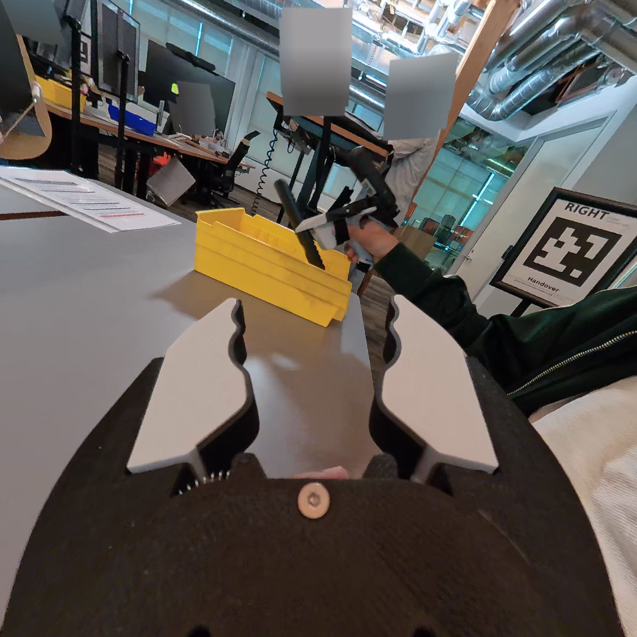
Q1. how far away is the spot at pixel [196, 177] from the camera in this shot
Answer in feet. Digits only.
A1. 11.6

Q2. Measure the spot at pixel [515, 177] to the spot at pixel [196, 177], straight line. Answer in feet. Digits only.
A2. 13.3

Q3. From the camera, how far is the spot at pixel [50, 209]? Answer in feet. Digits only.
A3. 1.5

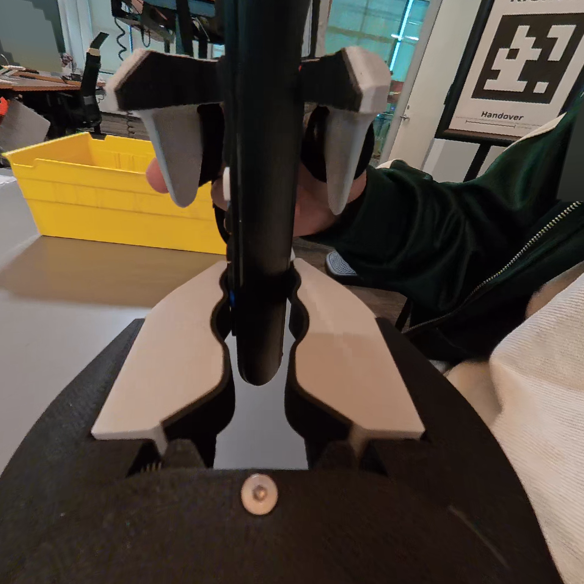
Q4. how far away is the spot at pixel [139, 70] from the camera in this shot
Answer in feet. Digits only.
A4. 0.3

Q5. Measure the spot at pixel [573, 332] to the spot at pixel [416, 400], straight line. Answer in feet. Digits only.
A5. 0.8

Q6. From the camera, how far is the spot at pixel [114, 145]? Answer in feet. Digits only.
A6. 1.6

